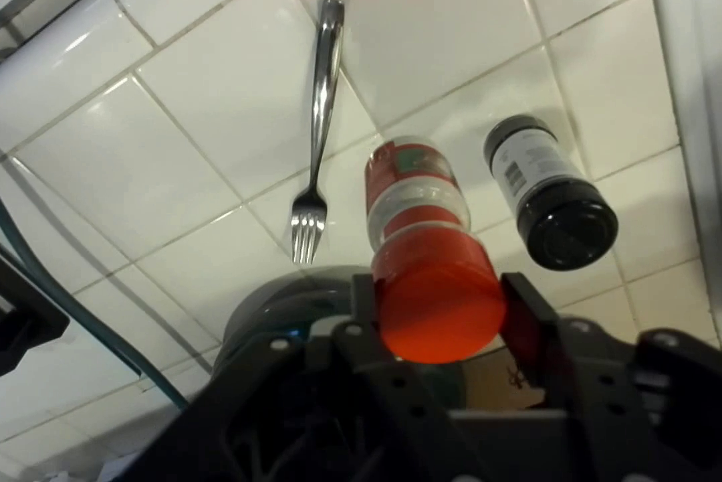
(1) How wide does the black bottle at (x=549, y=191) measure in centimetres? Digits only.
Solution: 4.0
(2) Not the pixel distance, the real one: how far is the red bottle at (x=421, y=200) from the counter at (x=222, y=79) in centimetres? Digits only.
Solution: 17.5
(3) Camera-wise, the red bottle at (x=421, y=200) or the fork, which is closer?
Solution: red bottle
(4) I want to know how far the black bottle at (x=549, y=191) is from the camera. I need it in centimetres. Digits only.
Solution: 24.5
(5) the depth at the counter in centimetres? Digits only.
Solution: 29.9
